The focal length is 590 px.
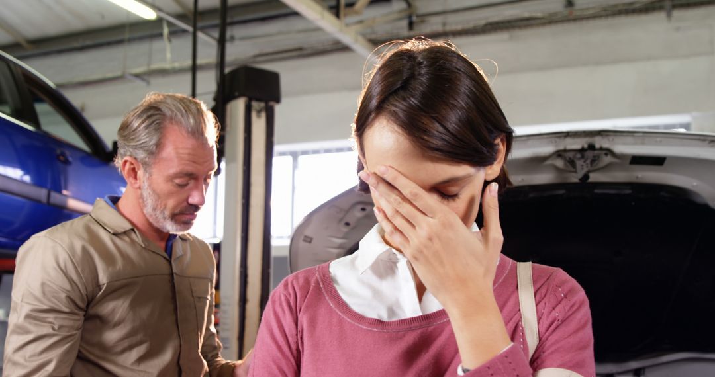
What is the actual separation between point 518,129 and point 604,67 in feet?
3.52

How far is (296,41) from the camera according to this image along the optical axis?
7.34 meters

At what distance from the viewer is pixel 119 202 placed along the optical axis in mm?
1868

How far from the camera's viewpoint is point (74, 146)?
125 inches

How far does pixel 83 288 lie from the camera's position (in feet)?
5.17

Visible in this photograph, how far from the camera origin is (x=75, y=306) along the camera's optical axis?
1545 millimetres

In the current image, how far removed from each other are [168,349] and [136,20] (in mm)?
6975

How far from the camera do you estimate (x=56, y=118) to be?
375 cm

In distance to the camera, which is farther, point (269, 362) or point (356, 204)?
point (356, 204)

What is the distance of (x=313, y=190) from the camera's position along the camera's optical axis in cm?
748

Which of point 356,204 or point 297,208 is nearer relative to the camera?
point 356,204

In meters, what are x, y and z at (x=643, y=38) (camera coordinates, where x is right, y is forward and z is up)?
(2.96, 6.08, 1.56)

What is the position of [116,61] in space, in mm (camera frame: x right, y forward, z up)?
(-3385, 8250, 1784)

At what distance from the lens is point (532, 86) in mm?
6434

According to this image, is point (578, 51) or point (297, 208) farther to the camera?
point (297, 208)

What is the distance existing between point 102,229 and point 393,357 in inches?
43.9

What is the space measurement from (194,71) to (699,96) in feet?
16.7

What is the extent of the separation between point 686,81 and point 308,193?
441 centimetres

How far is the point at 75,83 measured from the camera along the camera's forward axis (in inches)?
327

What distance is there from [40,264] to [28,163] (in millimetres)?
1469

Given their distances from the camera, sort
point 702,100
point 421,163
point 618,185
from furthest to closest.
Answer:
point 702,100 → point 618,185 → point 421,163

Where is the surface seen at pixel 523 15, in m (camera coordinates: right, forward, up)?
(1.70, 6.02, 1.78)

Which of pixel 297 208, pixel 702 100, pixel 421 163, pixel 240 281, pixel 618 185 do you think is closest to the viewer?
pixel 421 163
